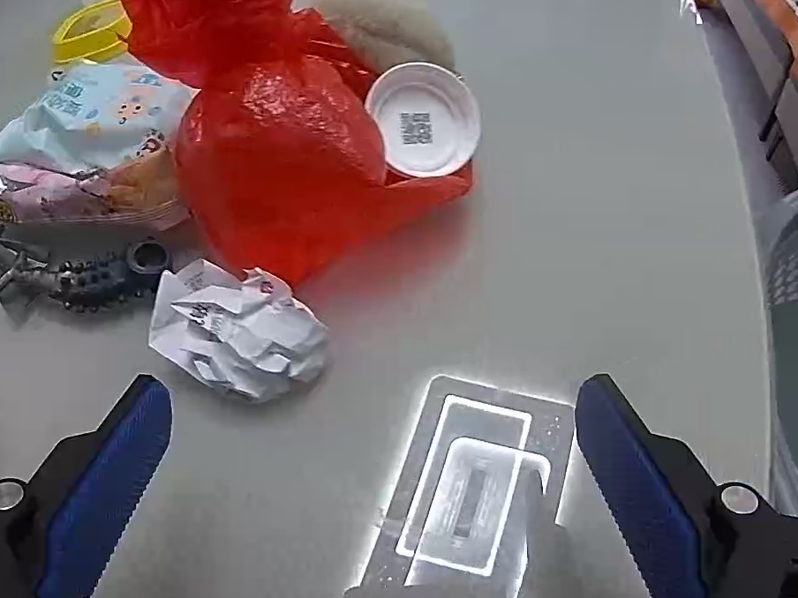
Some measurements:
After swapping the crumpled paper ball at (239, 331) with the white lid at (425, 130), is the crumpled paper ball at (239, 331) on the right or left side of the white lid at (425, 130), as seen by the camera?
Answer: right
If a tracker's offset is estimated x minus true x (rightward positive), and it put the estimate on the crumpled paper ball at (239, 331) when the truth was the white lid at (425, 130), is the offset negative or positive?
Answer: negative
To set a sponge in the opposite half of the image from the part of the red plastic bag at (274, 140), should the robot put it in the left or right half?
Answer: right
